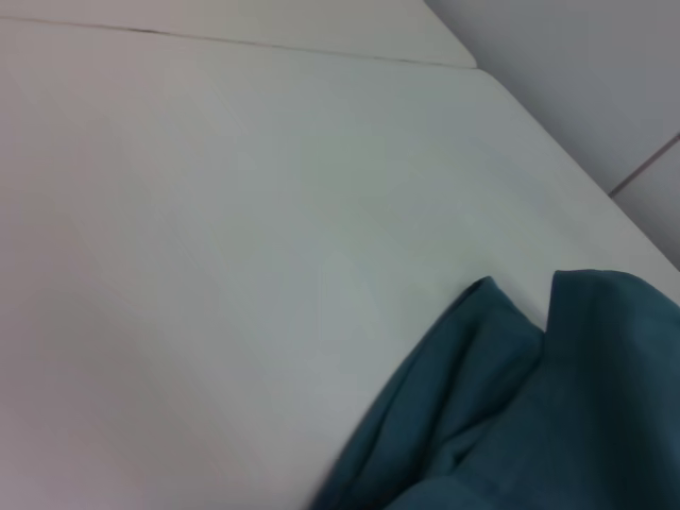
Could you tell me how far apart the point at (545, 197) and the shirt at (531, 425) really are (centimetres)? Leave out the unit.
32.9

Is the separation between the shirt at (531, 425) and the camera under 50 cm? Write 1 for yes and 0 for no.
1

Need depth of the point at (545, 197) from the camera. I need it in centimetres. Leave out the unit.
58.2

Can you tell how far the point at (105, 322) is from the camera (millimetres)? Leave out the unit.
235

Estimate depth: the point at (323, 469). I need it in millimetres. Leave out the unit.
247

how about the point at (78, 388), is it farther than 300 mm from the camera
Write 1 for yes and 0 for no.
0

